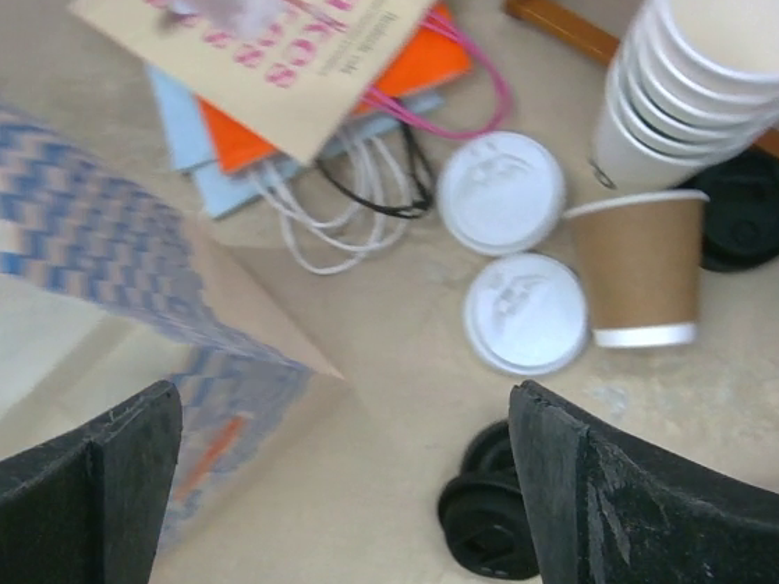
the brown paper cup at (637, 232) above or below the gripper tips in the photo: above
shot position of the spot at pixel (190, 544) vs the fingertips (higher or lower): lower
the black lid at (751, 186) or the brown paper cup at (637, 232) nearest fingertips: the brown paper cup
